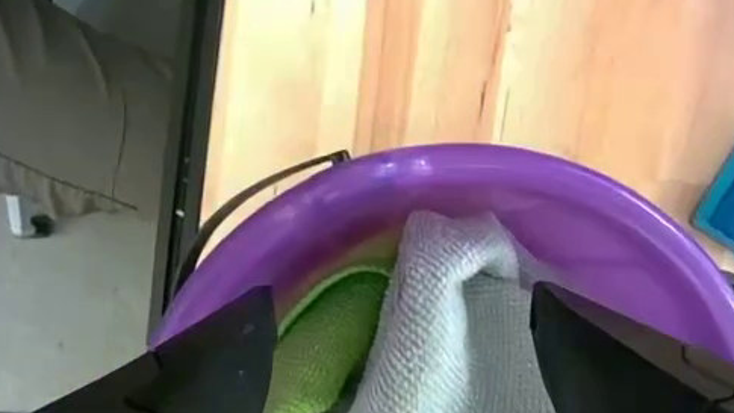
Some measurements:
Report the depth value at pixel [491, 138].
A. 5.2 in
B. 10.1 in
B
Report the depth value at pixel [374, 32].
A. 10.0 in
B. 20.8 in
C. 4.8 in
A
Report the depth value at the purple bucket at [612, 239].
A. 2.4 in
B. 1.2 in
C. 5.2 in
C
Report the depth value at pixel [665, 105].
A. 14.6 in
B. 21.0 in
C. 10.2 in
C
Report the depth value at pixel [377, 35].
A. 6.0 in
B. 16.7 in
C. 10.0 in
C
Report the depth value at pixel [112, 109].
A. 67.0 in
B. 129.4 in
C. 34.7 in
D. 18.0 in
D
